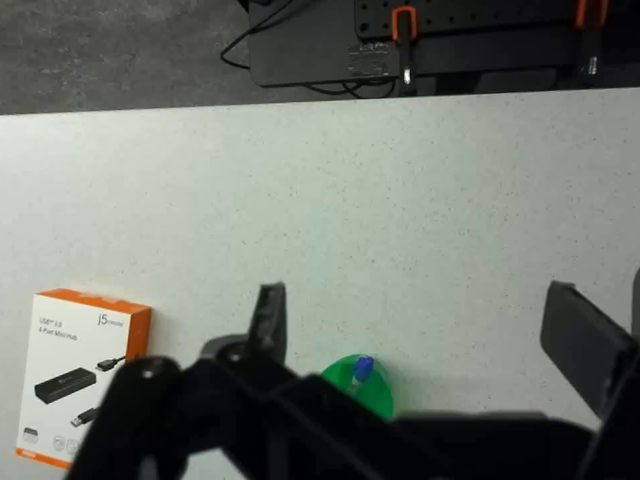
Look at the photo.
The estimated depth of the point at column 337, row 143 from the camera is 53.1 cm.
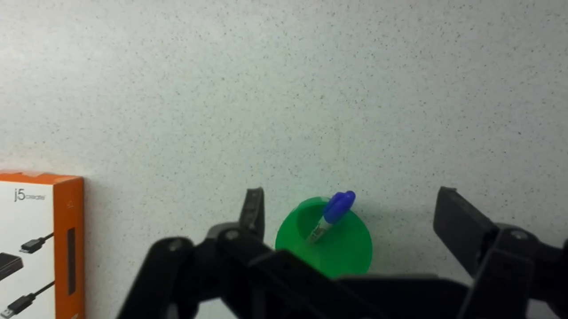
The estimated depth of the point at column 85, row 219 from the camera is 36.3 cm.
